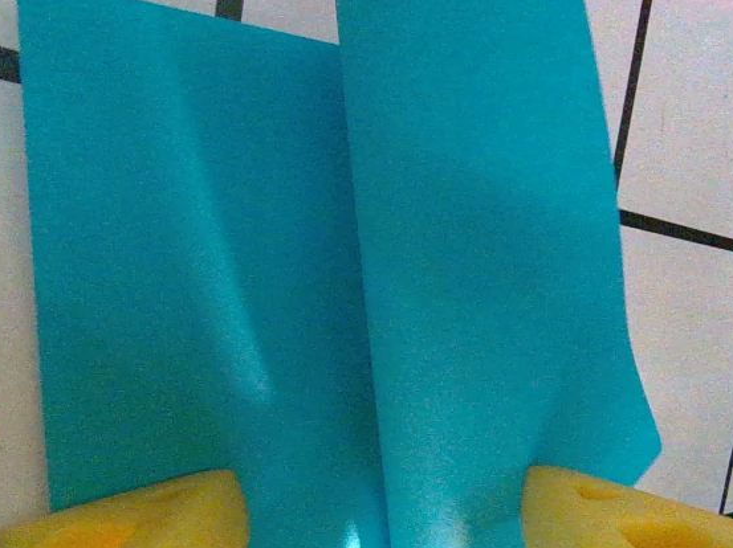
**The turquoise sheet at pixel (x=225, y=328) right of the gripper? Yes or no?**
No.

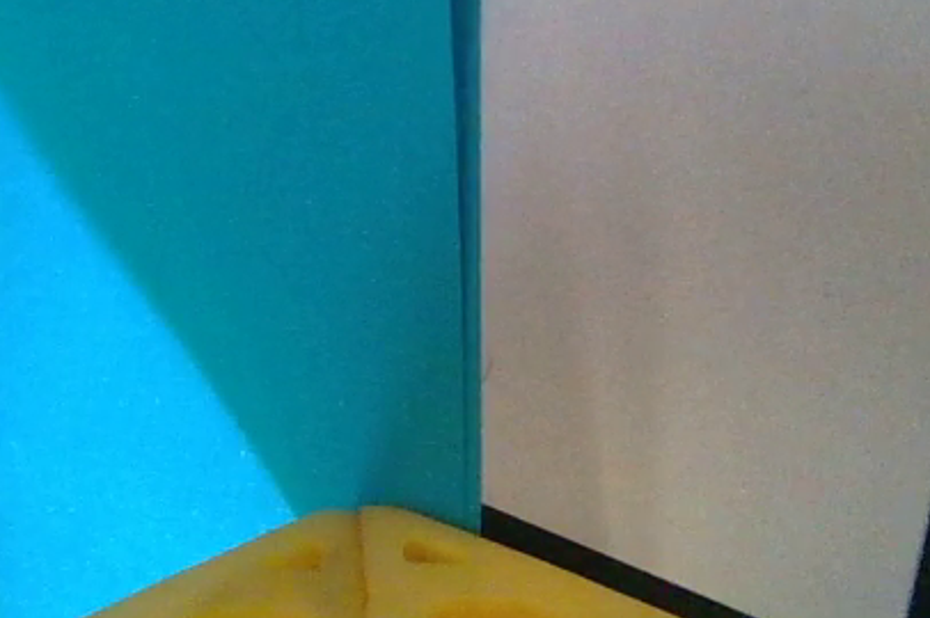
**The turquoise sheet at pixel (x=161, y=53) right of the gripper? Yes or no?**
No.

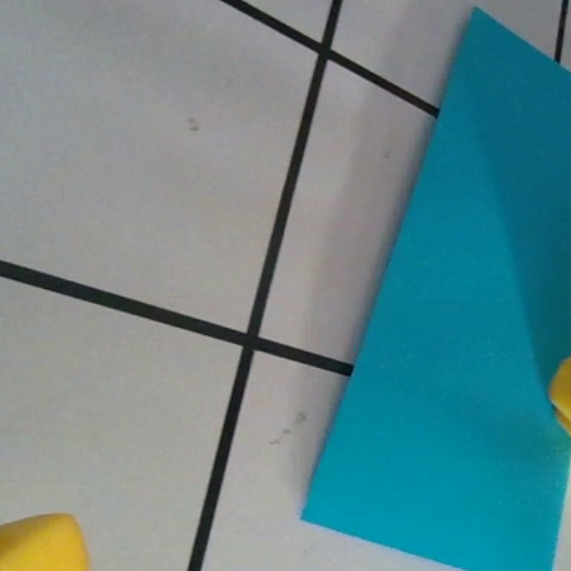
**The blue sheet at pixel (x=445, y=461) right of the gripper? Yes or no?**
Yes.

